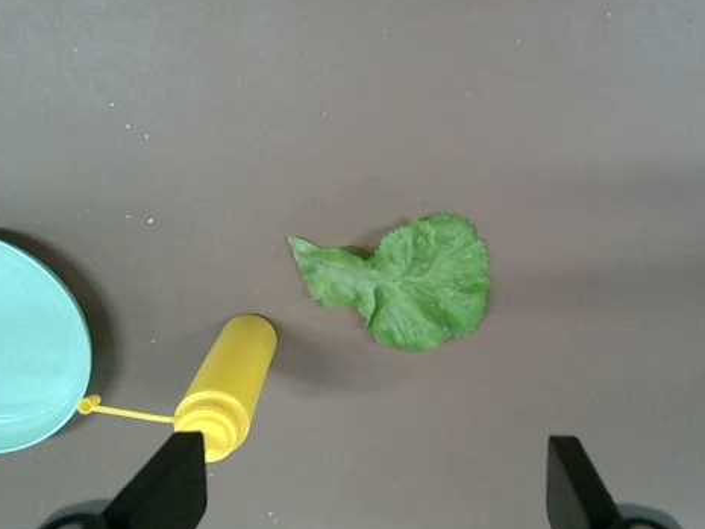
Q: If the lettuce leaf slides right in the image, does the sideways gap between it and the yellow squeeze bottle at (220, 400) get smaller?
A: no
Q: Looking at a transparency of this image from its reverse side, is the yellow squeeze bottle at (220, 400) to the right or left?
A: right
